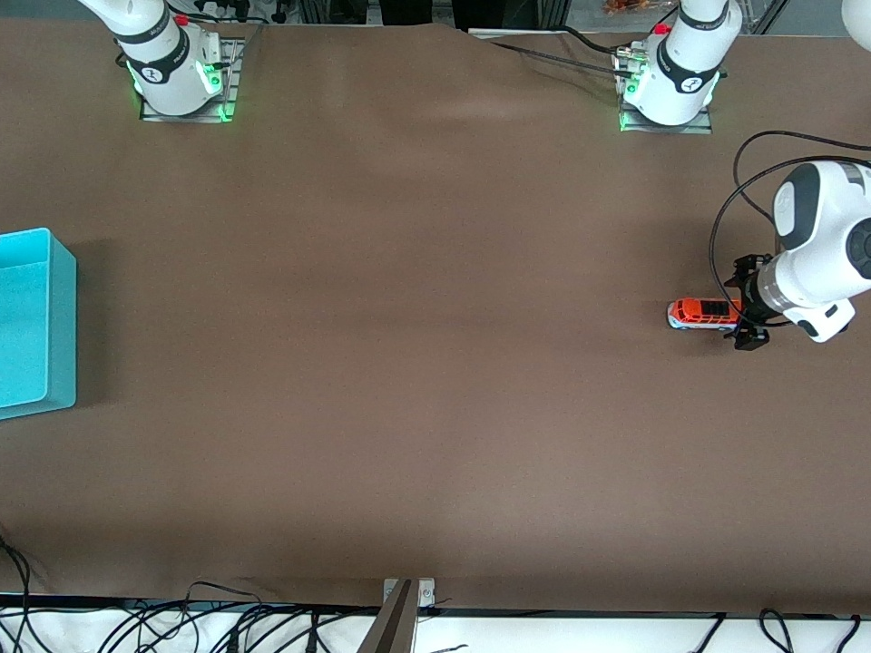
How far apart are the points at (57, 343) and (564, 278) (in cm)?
93.0
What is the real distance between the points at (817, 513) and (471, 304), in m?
0.689
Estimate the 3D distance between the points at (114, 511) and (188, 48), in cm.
88.2
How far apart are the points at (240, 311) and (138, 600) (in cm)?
51.1
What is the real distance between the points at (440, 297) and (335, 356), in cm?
22.7
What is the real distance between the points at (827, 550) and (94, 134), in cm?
158.4
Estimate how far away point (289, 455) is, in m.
1.029
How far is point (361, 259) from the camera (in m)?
1.148
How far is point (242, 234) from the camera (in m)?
1.166
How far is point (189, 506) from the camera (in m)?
1.002
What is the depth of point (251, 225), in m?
1.171
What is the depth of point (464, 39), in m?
1.274
